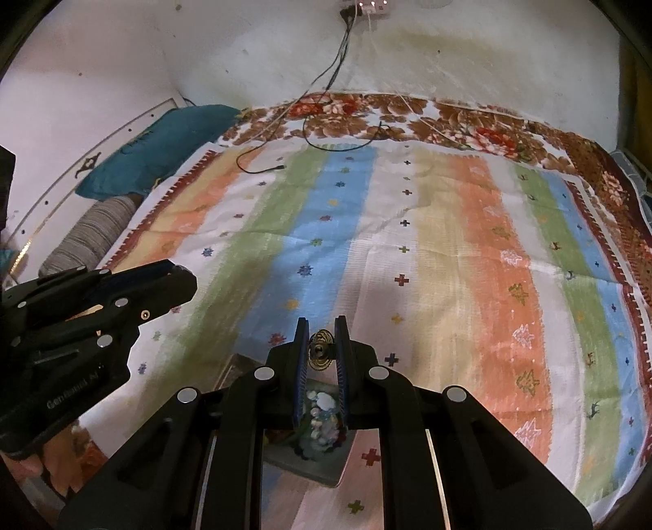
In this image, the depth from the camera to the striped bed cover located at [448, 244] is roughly 0.36 metres.
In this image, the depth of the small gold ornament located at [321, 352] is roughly 0.11 metres.
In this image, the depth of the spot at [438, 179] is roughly 0.48 metres.
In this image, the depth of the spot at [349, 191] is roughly 0.49 metres.
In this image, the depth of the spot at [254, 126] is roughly 0.81 metres.
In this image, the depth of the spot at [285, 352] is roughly 0.09 metres.
